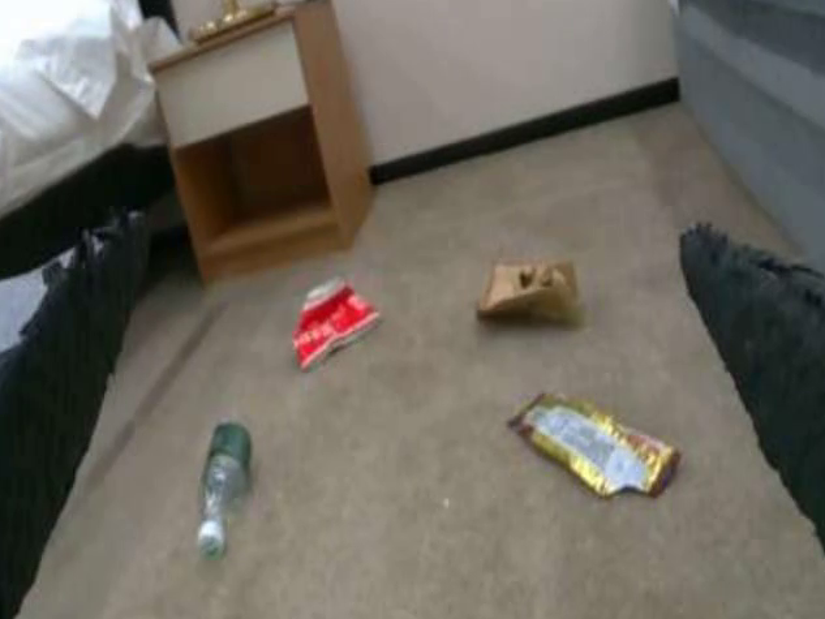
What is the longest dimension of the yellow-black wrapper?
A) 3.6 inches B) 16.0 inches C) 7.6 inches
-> C
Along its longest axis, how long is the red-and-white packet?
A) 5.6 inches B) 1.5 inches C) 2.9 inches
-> A
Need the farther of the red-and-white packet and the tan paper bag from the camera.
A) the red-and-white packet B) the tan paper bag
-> A
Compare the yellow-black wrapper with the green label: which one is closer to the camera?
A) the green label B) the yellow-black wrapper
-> B
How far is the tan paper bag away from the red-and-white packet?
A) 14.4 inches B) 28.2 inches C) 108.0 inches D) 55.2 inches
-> A
